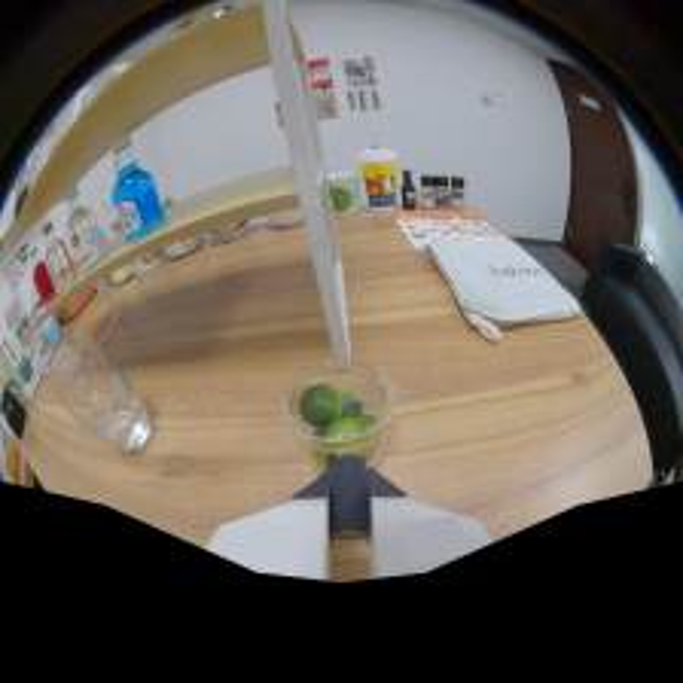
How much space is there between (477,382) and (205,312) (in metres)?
0.353

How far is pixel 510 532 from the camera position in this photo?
11.6 centimetres

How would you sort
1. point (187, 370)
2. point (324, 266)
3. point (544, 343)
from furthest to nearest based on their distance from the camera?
point (187, 370) > point (544, 343) > point (324, 266)

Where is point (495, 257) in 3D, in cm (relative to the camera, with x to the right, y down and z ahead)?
(22.1, -12.3, 32.3)

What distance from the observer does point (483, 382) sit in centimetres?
21.0

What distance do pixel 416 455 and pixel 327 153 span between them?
193.4cm

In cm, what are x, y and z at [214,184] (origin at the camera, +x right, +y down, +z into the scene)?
(-95.5, -120.1, 157.4)

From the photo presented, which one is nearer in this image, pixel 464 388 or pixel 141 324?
pixel 464 388

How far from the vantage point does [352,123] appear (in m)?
1.335

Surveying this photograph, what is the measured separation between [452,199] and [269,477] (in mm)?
636

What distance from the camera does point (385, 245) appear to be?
416 millimetres

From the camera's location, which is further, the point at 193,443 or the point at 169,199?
the point at 169,199

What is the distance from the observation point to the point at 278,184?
0.538ft

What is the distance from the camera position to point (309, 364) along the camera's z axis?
0.253 m

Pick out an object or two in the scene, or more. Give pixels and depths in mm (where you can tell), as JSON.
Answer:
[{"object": "wooden table", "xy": [504, 397], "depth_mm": 195}, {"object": "dark chair", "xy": [641, 321]}, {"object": "clear plastic cup", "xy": [346, 416]}, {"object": "white cloth bag", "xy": [504, 282], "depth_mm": 278}, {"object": "empty glass", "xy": [102, 391]}, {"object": "white wall", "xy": [443, 92]}]

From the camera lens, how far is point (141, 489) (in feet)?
0.539

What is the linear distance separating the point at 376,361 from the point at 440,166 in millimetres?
1995

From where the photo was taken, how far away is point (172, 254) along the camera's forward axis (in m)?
0.528
